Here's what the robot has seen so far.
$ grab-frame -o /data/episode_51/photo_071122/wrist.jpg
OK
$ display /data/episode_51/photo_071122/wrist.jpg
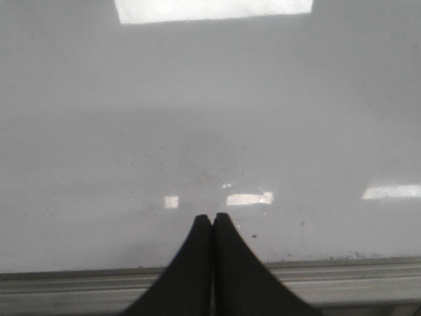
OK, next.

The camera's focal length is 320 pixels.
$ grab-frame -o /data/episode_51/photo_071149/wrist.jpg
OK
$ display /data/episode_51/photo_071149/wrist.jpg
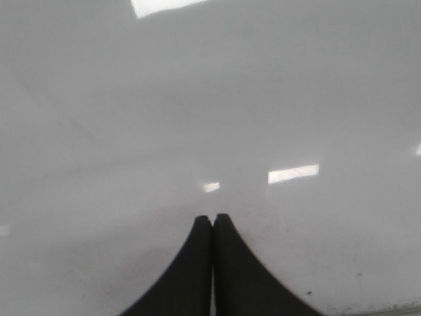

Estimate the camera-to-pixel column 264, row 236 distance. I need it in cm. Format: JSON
{"estimate_cm": 15.6}
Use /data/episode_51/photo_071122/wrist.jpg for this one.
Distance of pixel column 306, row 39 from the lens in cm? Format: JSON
{"estimate_cm": 16.3}
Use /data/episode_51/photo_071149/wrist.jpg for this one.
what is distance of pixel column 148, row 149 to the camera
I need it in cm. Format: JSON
{"estimate_cm": 15.9}
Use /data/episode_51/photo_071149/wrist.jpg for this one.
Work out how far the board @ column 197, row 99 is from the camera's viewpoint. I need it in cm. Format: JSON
{"estimate_cm": 15.7}
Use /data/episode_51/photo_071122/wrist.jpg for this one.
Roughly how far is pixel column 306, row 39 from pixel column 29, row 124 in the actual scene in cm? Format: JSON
{"estimate_cm": 14.2}
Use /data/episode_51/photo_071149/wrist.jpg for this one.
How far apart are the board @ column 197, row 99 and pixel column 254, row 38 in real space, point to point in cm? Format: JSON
{"estimate_cm": 4.0}
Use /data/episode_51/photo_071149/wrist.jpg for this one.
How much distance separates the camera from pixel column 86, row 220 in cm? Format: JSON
{"estimate_cm": 16.4}
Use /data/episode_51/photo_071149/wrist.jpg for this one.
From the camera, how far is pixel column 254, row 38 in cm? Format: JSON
{"estimate_cm": 15.6}
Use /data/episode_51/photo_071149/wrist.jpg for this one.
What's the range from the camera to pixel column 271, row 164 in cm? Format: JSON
{"estimate_cm": 15.4}
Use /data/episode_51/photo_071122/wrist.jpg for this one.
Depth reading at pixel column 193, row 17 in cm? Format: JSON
{"estimate_cm": 16.1}
